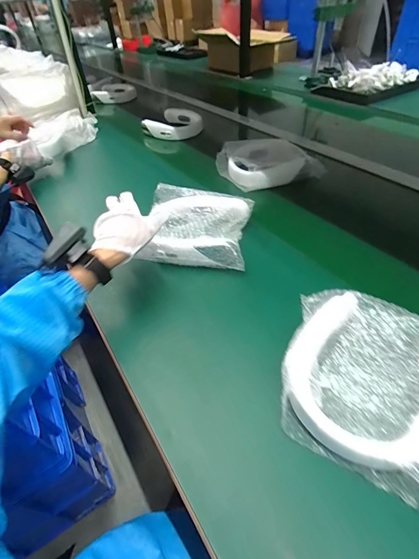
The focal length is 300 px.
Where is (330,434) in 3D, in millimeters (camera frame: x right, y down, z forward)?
(133, 170, 325)

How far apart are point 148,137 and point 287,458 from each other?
3.782 ft

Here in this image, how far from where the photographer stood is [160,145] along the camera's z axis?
1.111 meters

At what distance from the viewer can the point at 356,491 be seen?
1.717 ft

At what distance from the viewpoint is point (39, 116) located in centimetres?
106.2

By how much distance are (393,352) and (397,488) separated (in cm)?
15.1

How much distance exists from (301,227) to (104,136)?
2.667ft

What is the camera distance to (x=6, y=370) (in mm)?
321

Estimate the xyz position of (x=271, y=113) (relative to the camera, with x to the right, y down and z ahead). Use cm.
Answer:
(35.2, -95.1, 169.3)

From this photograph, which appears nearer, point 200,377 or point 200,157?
point 200,377

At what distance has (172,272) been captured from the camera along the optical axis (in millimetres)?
591

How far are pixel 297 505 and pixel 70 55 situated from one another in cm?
144.6

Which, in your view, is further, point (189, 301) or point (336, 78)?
point (336, 78)

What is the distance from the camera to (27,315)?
347 mm

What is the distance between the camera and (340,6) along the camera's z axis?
111.9cm

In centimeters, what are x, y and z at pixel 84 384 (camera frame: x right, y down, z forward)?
(-52.4, 43.9, 123.9)

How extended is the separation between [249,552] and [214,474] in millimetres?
137

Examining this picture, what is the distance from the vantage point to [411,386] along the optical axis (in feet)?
1.159

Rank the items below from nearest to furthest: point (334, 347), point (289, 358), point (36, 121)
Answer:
point (289, 358), point (334, 347), point (36, 121)

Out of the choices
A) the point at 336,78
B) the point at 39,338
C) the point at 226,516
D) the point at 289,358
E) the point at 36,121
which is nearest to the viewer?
the point at 39,338

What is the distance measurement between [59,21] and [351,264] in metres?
1.132

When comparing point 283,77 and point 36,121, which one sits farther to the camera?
point 283,77

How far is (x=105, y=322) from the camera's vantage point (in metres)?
0.574
